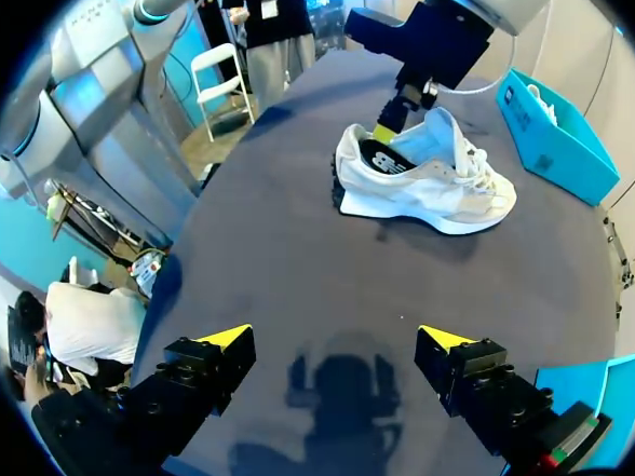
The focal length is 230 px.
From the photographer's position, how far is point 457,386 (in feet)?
0.188

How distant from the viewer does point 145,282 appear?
2.716 feet

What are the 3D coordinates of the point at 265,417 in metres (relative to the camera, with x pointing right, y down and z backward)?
(-0.073, 0.227, -0.219)

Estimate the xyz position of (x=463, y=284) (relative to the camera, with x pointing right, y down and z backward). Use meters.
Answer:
(0.196, 0.062, -0.256)

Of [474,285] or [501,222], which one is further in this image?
[501,222]

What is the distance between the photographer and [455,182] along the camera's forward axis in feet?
0.751

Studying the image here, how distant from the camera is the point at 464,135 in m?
0.386

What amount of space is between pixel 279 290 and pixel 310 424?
0.183 m

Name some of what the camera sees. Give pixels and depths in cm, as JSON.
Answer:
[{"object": "sneaker", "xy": [428, 187], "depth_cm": 24.2}]

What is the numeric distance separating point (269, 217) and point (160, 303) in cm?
24.9

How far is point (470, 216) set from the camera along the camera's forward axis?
0.258 m

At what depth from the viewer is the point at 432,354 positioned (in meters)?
0.085

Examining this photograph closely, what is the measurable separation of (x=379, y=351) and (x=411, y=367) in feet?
0.152

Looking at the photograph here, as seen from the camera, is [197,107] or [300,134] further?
[197,107]

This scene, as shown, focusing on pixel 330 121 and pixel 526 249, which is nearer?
pixel 526 249

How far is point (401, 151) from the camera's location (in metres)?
0.294

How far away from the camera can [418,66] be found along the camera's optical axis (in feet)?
0.439

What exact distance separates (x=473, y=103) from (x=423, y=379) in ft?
2.262
